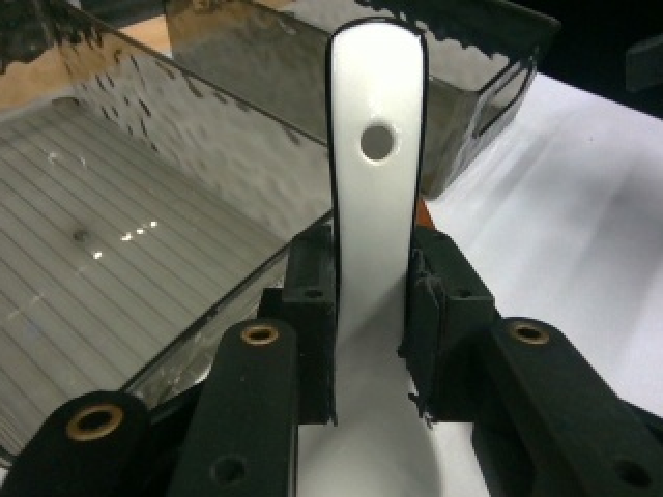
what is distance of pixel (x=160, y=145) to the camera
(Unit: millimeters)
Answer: 286 mm
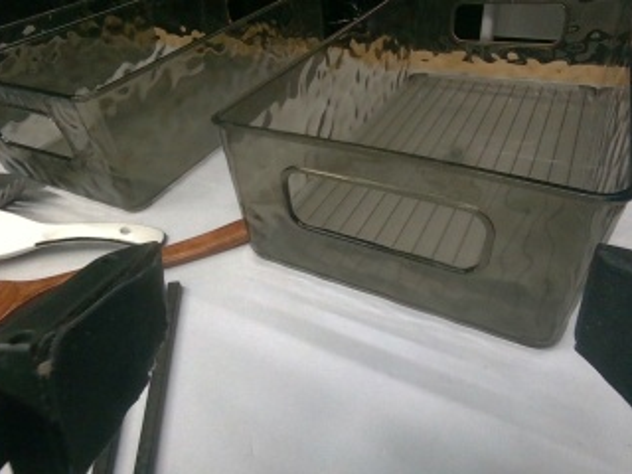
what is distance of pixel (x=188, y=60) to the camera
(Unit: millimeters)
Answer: 271 mm
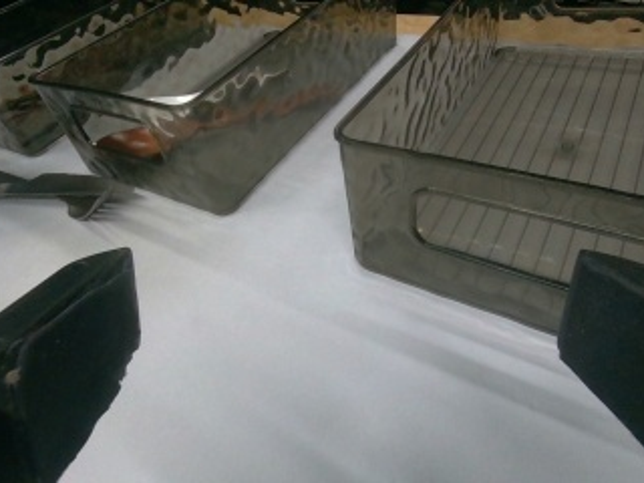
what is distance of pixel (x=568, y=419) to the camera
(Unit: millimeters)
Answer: 160 mm
